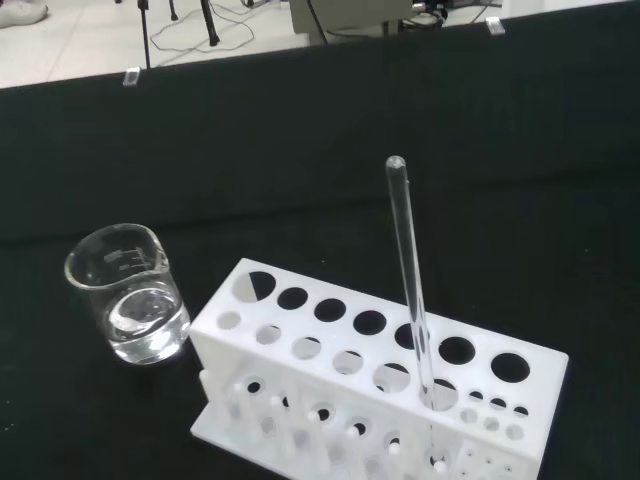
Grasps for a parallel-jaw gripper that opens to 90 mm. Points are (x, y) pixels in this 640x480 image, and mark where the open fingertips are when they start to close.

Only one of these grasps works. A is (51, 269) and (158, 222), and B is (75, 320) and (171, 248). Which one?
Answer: B

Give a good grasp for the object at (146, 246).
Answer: [[66, 307], [179, 254]]

